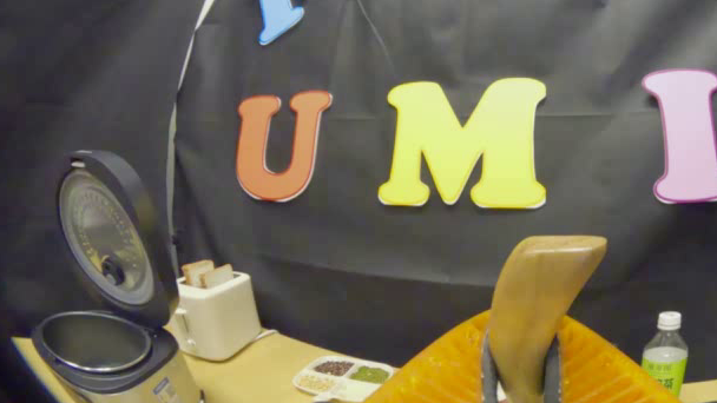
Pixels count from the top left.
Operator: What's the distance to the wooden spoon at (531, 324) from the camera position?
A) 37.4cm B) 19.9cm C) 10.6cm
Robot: C) 10.6cm
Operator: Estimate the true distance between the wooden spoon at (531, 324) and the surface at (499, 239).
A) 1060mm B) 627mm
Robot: B) 627mm
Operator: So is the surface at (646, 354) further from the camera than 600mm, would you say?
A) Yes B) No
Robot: B) No
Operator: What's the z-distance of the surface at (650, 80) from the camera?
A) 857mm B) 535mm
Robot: B) 535mm
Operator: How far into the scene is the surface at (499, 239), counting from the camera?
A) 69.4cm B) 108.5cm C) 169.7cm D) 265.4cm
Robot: A) 69.4cm
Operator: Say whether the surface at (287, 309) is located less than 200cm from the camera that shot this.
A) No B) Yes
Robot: B) Yes
